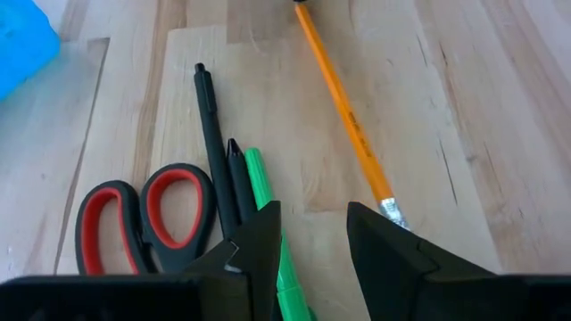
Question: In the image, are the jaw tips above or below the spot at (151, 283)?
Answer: Above.

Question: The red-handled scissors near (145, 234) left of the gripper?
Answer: Yep.

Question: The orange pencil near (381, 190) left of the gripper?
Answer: Nope.

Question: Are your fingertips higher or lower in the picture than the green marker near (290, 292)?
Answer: Higher.

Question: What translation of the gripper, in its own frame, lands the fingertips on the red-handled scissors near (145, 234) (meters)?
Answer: Left by 0.08 m, then down by 0.03 m, then forward by 0.03 m.

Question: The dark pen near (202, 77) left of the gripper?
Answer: Yep.

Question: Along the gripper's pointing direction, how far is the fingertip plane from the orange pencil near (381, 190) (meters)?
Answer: ~0.04 m.

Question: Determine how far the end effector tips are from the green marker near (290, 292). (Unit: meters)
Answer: ~0.05 m.

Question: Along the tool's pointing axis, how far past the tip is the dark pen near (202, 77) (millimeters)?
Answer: ~90 mm.

